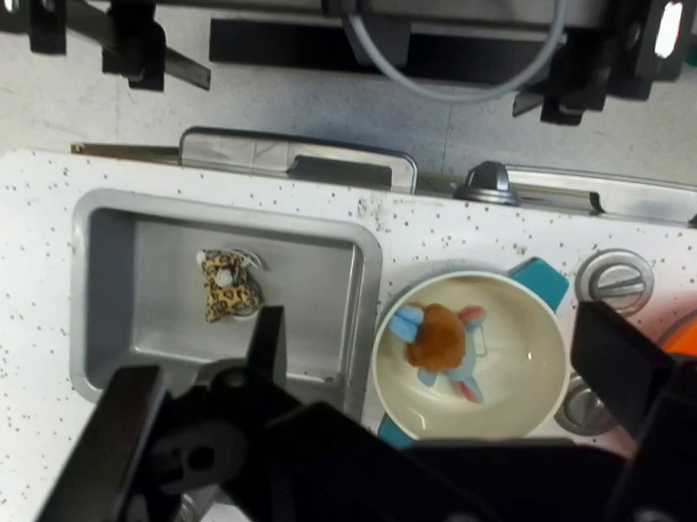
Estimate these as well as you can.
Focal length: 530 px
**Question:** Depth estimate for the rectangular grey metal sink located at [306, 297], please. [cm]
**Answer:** ~49.4 centimetres

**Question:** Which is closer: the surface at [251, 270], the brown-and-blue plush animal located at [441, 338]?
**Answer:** The brown-and-blue plush animal located at [441, 338]

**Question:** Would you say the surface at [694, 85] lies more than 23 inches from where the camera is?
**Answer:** Yes

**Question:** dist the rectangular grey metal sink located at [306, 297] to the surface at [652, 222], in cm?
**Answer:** ~28.9 centimetres

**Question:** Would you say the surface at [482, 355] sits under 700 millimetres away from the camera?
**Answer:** Yes

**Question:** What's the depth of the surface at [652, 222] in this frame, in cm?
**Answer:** ~40.1 centimetres

